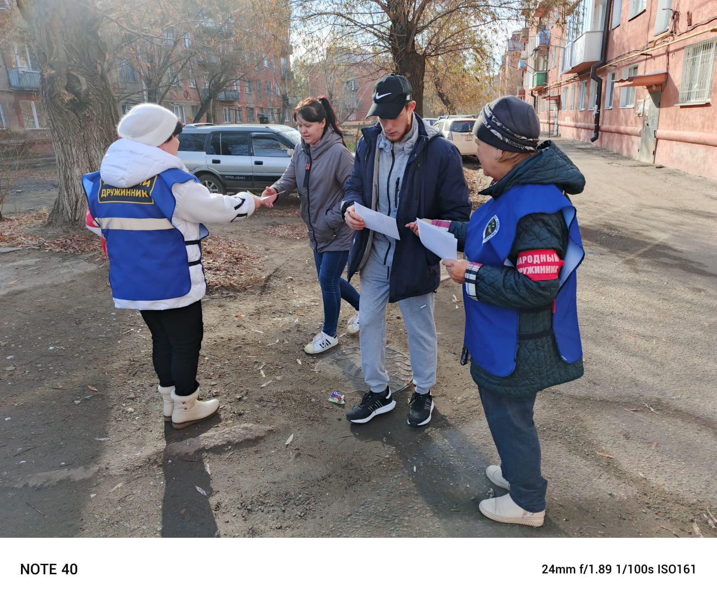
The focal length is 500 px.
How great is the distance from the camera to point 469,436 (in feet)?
9.89

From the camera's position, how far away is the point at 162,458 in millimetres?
2867

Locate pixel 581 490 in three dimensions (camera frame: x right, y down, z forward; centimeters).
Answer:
(114, 97, 254)

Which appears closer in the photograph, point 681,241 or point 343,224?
point 343,224

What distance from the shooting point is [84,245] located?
269 inches

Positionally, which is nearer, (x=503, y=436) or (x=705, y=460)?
(x=503, y=436)

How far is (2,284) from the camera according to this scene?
552 cm

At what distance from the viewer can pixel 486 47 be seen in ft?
34.9

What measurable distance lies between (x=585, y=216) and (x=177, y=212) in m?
8.48

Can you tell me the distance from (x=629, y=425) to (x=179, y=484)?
269 cm

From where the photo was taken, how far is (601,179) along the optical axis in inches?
519

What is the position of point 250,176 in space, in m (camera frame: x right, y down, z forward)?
(-2.40, -2.75, 11.05)

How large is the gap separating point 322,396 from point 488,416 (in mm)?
1565

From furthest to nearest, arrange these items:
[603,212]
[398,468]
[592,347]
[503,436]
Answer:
[603,212] > [592,347] > [398,468] > [503,436]

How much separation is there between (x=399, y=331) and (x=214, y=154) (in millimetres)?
8374

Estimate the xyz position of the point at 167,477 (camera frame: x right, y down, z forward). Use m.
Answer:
(-1.04, 0.96, 2.71)

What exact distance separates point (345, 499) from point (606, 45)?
78.6 feet

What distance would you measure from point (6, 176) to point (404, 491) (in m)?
10.4

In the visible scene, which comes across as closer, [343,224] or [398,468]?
[398,468]

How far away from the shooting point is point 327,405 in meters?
3.41

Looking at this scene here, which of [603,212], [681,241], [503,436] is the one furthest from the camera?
[603,212]

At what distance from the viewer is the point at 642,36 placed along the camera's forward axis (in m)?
16.8

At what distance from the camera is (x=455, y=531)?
2.29 metres
